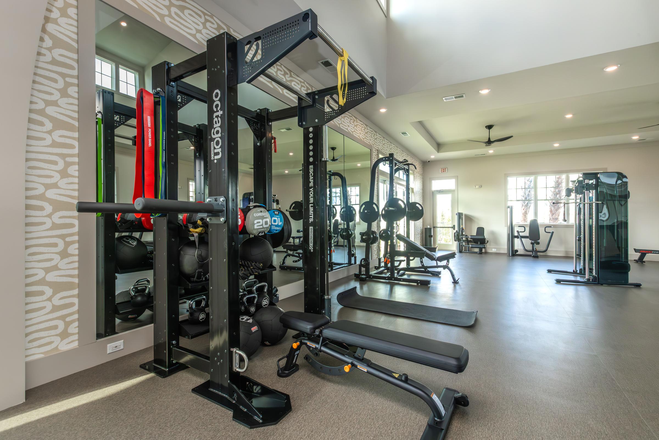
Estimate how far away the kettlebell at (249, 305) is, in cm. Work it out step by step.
Edge pixels: (246, 292), (246, 315)
Actual size: about 20.5 cm
Size in pixels = 315 - 292 = 23 px
Focal length: about 290 px
Depth = focal length * actual size / size in pixels = 290 * 20.5 / 23 = 258.5 cm
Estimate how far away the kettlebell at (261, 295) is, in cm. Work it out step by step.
Edge pixels: (259, 283), (263, 307)
Actual size: about 24.1 cm
Size in pixels = sqrt((263 - 259)^2 + (307 - 283)^2) = 24 px
Depth = focal length * actual size / size in pixels = 290 * 24.1 / 24 = 291.2 cm
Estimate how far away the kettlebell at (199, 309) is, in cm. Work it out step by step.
Edge pixels: (199, 296), (199, 322)
Actual size: about 24.2 cm
Size in pixels = 322 - 296 = 26 px
Depth = focal length * actual size / size in pixels = 290 * 24.2 / 26 = 269.9 cm
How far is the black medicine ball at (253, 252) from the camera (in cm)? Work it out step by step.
Edge pixels: (239, 245), (272, 259)
Actual size: about 31.0 cm
Size in pixels = sqrt((272 - 239)^2 + (259 - 245)^2) = 36 px
Depth = focal length * actual size / size in pixels = 290 * 31.0 / 36 = 249.7 cm
